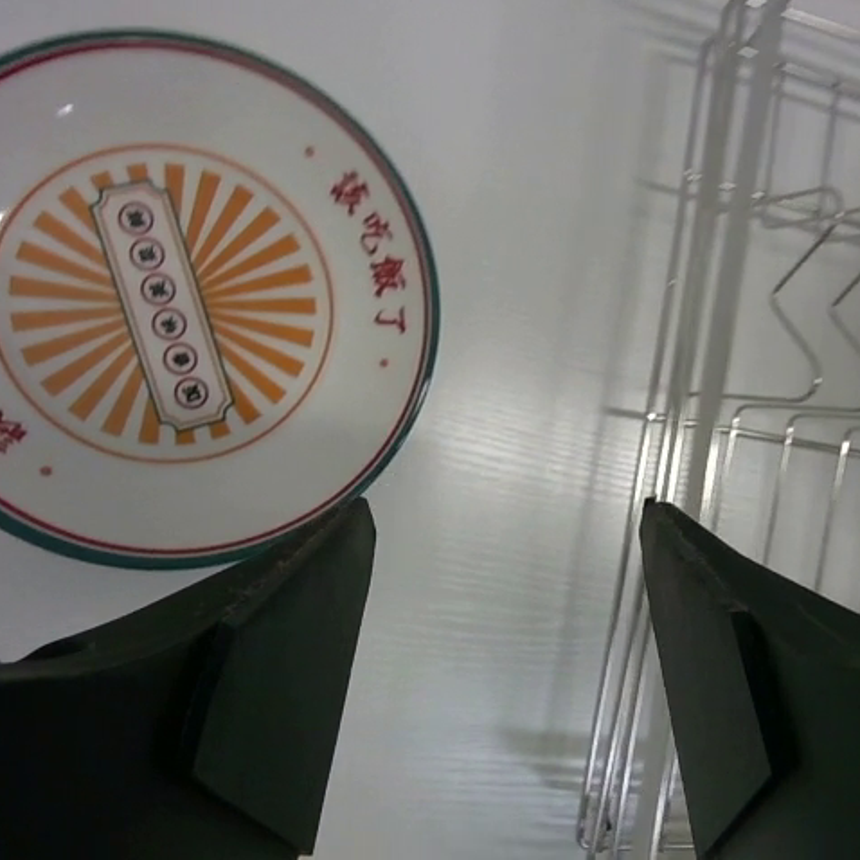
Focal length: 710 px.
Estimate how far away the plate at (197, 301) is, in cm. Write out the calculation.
Physical span ~ 20.6 cm
Opposite edges: (194, 38), (194, 565)
Apparent span = 565 - 38 = 527 px
Depth = focal length * physical span / apparent span = 710 * 20.6 / 527 = 27.8 cm
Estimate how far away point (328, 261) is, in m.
0.29
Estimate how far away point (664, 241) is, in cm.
33.1
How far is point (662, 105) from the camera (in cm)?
32.9
